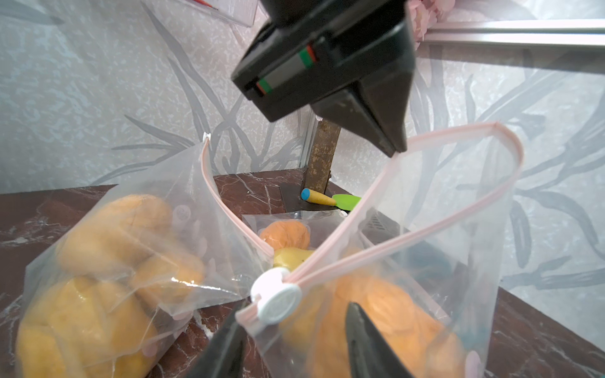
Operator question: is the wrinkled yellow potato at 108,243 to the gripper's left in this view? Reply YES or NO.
YES
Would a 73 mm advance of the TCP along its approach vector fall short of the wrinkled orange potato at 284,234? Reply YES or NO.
YES
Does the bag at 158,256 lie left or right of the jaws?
left
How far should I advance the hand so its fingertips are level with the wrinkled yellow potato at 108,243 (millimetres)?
65 mm
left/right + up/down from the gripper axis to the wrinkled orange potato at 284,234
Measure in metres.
0.017 m to the left / 0.090 m down
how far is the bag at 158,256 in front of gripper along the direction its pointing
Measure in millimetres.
50 mm
